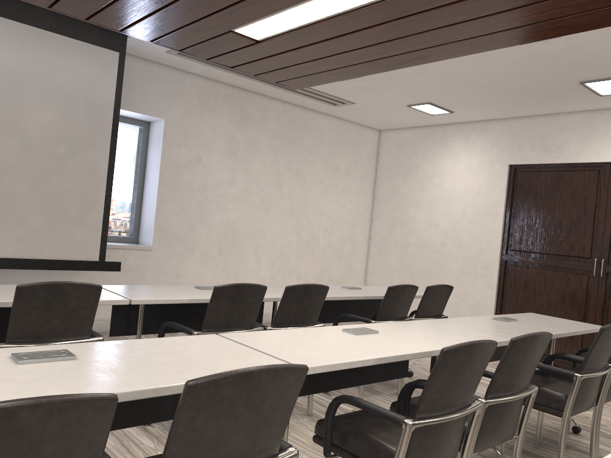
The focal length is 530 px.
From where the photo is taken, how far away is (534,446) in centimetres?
347

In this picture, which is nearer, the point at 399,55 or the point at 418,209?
the point at 399,55

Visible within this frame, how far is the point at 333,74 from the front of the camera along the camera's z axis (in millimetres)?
3992

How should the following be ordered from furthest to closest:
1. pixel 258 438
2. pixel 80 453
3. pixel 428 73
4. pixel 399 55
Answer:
pixel 428 73, pixel 399 55, pixel 258 438, pixel 80 453

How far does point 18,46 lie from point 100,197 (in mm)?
1381

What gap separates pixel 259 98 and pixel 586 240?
4197 mm

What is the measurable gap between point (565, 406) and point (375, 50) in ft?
7.81

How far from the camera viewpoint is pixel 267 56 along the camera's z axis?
3.75 metres

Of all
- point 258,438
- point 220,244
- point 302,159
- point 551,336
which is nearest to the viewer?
point 258,438

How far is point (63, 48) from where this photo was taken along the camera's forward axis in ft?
14.9

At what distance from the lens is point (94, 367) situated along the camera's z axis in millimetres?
1672

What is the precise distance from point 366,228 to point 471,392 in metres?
6.13

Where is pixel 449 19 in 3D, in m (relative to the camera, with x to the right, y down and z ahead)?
(0.76, -1.11, 2.80)

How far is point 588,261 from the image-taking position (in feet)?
19.4

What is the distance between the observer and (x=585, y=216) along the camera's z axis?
19.5 ft

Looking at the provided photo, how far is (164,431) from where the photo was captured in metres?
3.15

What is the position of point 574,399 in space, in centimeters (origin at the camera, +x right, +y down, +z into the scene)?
(147, 93, 289)

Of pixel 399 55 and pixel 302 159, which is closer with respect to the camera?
pixel 399 55

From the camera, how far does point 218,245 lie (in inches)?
253

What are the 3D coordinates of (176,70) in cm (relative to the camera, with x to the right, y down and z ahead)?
(-145, -178, 592)

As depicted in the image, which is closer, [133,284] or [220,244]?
[133,284]

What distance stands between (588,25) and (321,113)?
4.89 m

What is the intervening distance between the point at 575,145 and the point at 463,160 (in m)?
1.44
